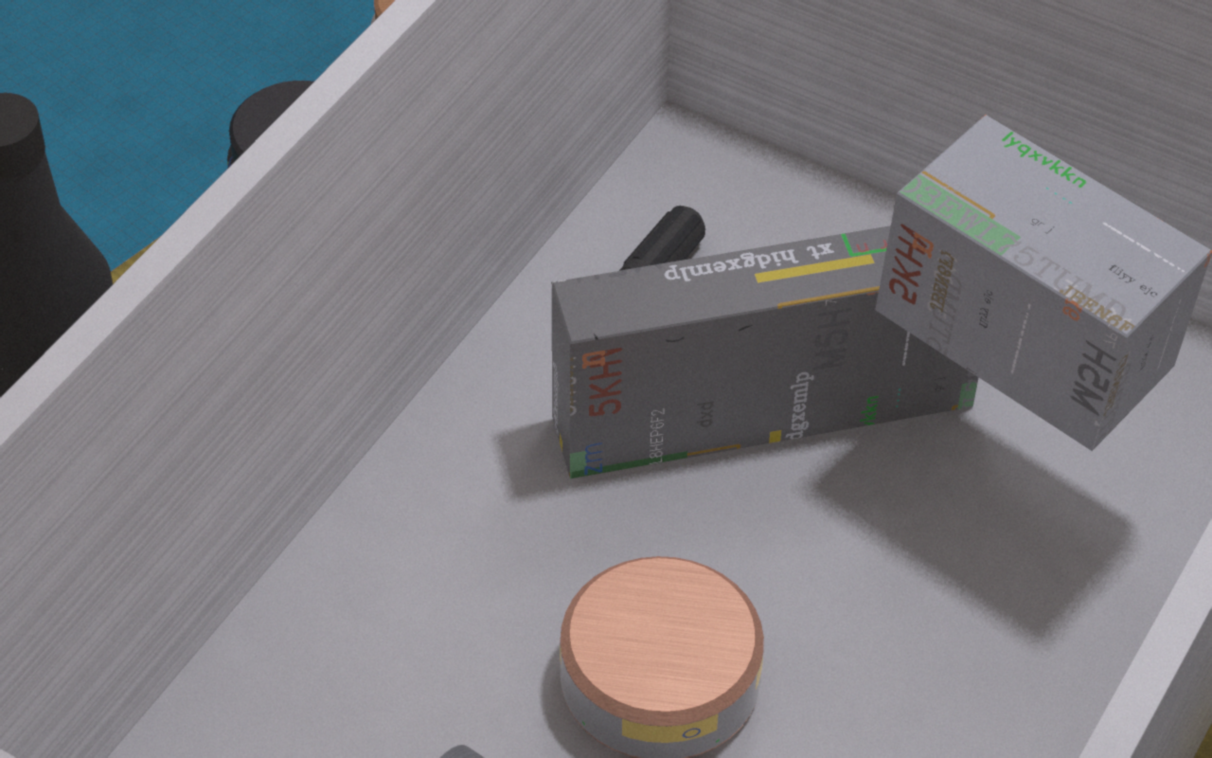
Input: In this picture, how far from the camera is the box at pixel (736, 354)?
Output: Somewhere near 43.5 inches.
Input: Camera-to-can at pixel (661, 658) range?
Output: I'd say 40.9 inches.
Input: Does the spot at pixel (1045, 286) fall at a range of less than 30 inches from the camera?
Output: no
Input: what is distance of the spot at pixel (1069, 514) to the camera
Output: Approximately 44.7 inches.
Input: how far is the can at pixel (661, 658) from the box at pixel (736, 354) in real life
Output: Roughly 5.7 inches.
